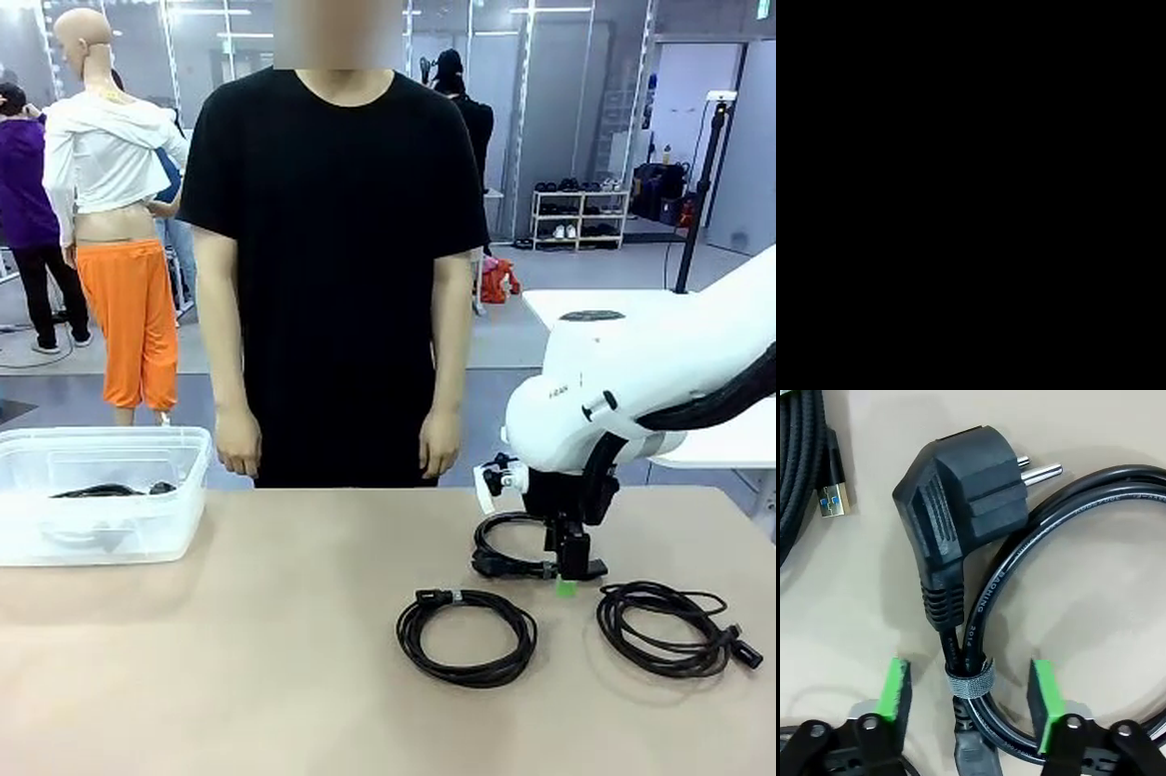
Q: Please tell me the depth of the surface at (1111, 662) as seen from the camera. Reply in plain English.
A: The surface at (1111, 662) sits 5.9 inches from the camera.
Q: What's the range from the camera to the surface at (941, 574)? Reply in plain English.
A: The distance from the camera to the surface at (941, 574) comes out to 4.1 inches.
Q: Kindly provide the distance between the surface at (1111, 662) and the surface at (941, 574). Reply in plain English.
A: Measured in 3D, the distance from the surface at (1111, 662) to the surface at (941, 574) is 3.8 inches.
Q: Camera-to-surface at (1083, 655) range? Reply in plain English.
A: From the lens, the surface at (1083, 655) is about 5.8 inches away.
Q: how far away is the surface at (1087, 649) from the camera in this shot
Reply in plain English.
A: The range from the camera to the surface at (1087, 649) is 5.8 inches.
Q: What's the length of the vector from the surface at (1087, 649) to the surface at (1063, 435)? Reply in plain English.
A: In the real scene, the surface at (1087, 649) and the surface at (1063, 435) are separated by 3.7 inches, point to point.
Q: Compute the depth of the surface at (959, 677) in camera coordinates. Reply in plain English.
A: Looking through the camera, the surface at (959, 677) is about 5.2 inches away.
